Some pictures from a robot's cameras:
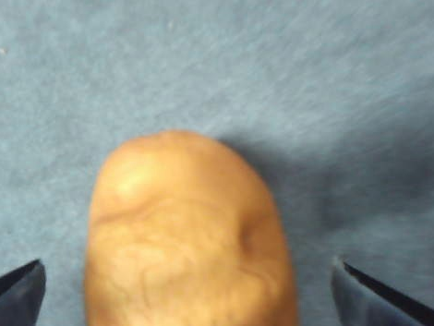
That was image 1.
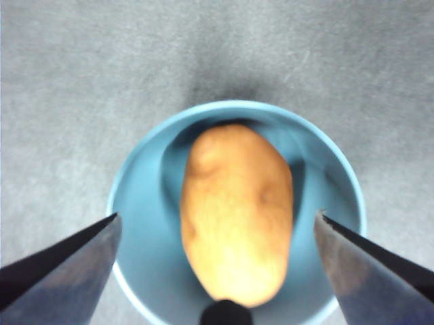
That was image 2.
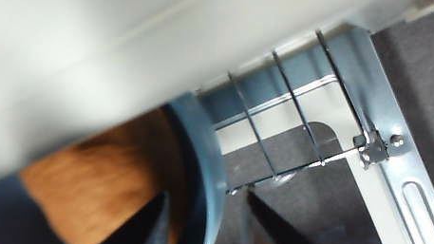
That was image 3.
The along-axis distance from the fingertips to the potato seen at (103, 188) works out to 0.024 meters.
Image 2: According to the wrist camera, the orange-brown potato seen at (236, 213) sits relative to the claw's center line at 0.003 meters up.
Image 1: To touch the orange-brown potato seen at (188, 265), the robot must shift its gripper 0.002 meters to the left, 0.022 meters up and 0.033 meters back.
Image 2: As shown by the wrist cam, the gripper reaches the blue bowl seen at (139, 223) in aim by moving down.
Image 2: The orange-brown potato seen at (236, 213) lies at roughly 0.134 meters from the camera.
